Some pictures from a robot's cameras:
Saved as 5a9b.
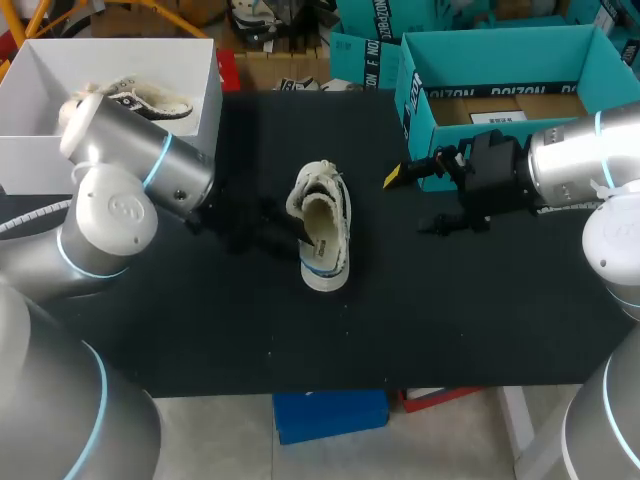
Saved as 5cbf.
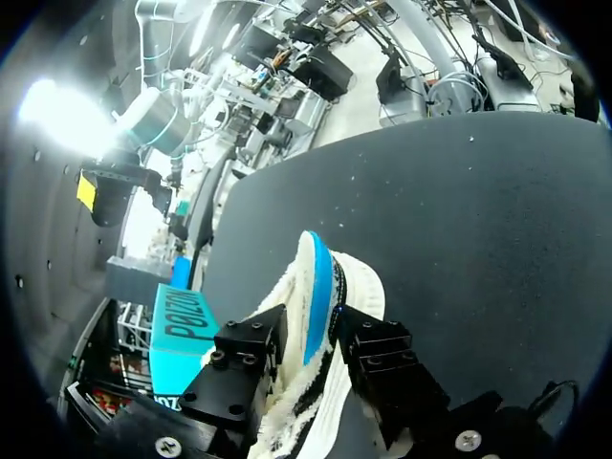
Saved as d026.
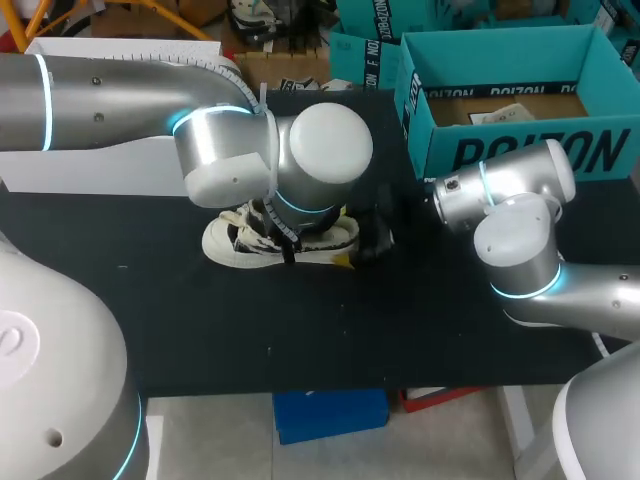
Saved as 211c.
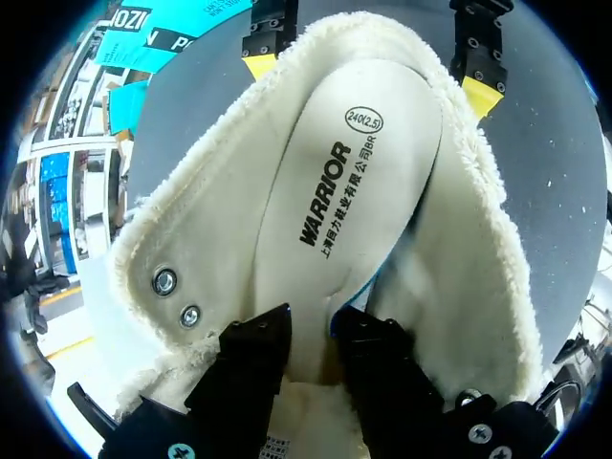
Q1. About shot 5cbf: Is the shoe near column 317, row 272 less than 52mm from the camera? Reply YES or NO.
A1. NO

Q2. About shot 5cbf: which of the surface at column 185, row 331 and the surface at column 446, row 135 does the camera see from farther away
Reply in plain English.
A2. That would be the surface at column 185, row 331.

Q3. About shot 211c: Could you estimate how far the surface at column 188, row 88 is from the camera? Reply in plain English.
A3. Approximately 151mm.

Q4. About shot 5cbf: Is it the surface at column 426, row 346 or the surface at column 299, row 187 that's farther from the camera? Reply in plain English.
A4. The surface at column 299, row 187 is farther.

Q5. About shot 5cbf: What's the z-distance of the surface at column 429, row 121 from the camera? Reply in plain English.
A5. I'd say 145mm.

